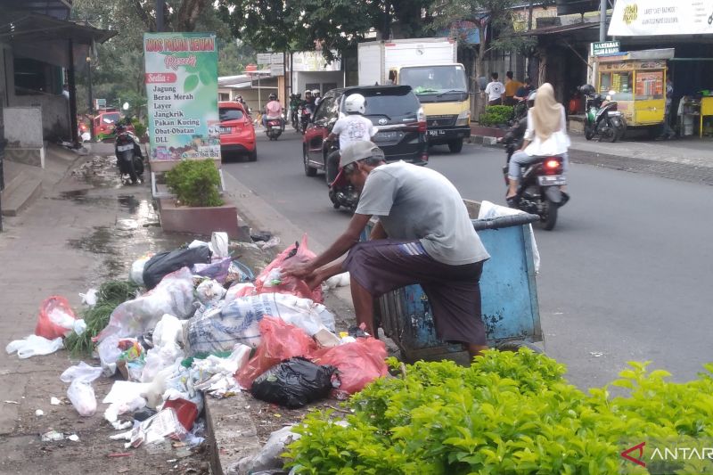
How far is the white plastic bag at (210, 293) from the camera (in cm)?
664.1
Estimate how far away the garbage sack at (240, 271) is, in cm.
752.0
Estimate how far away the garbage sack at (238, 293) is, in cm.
623.6
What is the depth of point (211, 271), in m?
7.211
